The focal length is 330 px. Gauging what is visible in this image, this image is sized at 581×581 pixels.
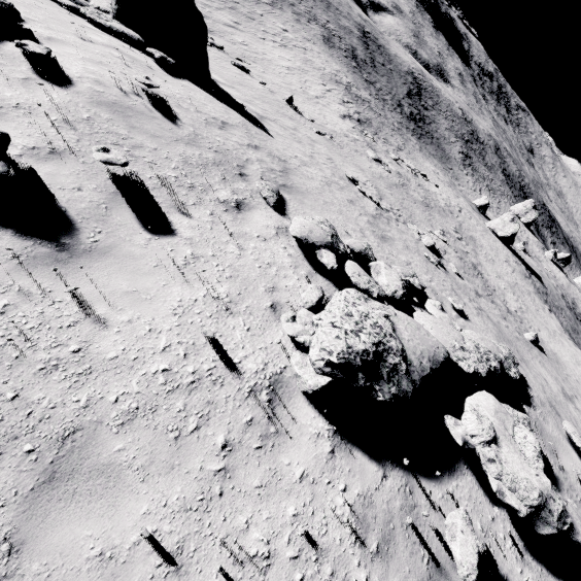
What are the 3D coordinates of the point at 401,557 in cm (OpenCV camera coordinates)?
(130, 311, 383)

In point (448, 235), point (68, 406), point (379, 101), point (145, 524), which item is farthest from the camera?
point (379, 101)

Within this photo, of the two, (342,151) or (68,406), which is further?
(342,151)

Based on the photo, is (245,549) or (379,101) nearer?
(245,549)

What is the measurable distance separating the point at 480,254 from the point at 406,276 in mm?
18208

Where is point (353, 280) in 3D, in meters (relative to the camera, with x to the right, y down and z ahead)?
(1.27, -0.20, 6.50)

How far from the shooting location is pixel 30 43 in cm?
619

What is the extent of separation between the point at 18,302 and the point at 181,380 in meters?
1.96

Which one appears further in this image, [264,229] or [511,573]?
[264,229]

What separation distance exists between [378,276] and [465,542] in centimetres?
458

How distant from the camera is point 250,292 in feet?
17.3

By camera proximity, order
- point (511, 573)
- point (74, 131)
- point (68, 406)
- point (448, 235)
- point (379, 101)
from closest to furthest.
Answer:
point (68, 406)
point (511, 573)
point (74, 131)
point (448, 235)
point (379, 101)

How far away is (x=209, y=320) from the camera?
4558 mm

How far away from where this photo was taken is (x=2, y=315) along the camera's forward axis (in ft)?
11.8

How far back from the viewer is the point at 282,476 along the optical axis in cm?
378

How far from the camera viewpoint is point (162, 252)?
5.13 metres

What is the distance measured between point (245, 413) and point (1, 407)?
2.31 m

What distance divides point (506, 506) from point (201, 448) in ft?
16.2

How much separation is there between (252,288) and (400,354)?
248 centimetres

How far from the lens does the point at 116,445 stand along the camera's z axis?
3359 mm

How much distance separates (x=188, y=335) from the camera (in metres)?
4.27

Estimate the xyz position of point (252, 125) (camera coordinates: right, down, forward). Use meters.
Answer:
(-1.30, -5.84, 11.61)

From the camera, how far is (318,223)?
741 cm
